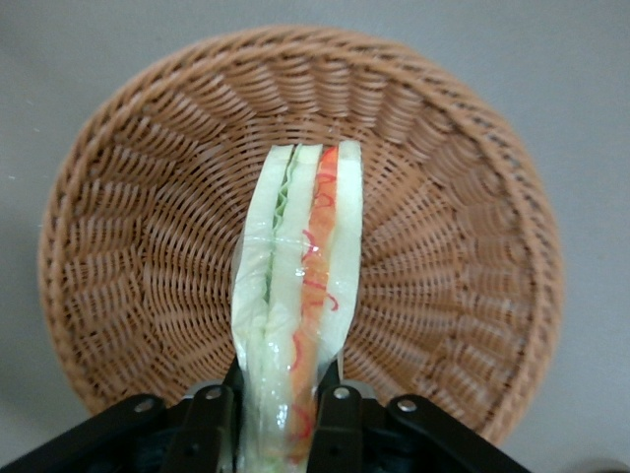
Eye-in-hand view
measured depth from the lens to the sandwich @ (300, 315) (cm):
13.9
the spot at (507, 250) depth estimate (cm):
21.4
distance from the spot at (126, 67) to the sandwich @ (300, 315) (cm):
20.8
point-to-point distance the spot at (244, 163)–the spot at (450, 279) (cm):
15.2
